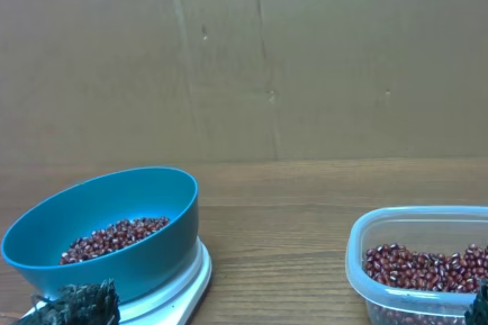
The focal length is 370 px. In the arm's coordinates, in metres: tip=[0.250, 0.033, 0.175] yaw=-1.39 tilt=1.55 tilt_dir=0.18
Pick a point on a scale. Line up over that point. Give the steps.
Scale: pixel (156, 315)
Spot straight below the gripper: below the picture
Error right in the picture ≈ -0.138 m
Error up in the picture ≈ 0.158 m
Picture right, in the arm's axes = (cos(yaw), sin(yaw)) = (cos(-1.39), sin(-1.39)) = (0.180, -0.984)
Picture up, in the arm's axes = (-sin(yaw), cos(yaw)) = (0.984, 0.180)
Move = error right * picture right + error up * picture up = -0.138 * (0.180, -0.984) + 0.158 * (0.984, 0.180) = (0.131, 0.164) m
Goal = tip + move = (0.250, 0.033) + (0.131, 0.164) = (0.381, 0.197) m
Length of the move = sqrt(0.131^2 + 0.164^2) = 0.210 m
Lined up before the move (within 0.02 m)? 0.210 >= 0.02, so no
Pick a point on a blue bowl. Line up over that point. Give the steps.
Blue bowl: pixel (154, 191)
Spot straight below the gripper: below the picture
Error right in the picture ≈ -0.172 m
Error up in the picture ≈ 0.289 m
Picture right, in the arm's axes = (cos(yaw), sin(yaw)) = (cos(-1.39), sin(-1.39)) = (0.180, -0.984)
Picture up, in the arm's axes = (-sin(yaw), cos(yaw)) = (0.984, 0.180)
Move = error right * picture right + error up * picture up = -0.172 * (0.180, -0.984) + 0.289 * (0.984, 0.180) = (0.253, 0.221) m
Goal = tip + move = (0.250, 0.033) + (0.253, 0.221) = (0.503, 0.254) m
Length of the move = sqrt(0.253^2 + 0.221^2) = 0.336 m
Lined up before the move (within 0.02 m)? 0.336 >= 0.02, so no
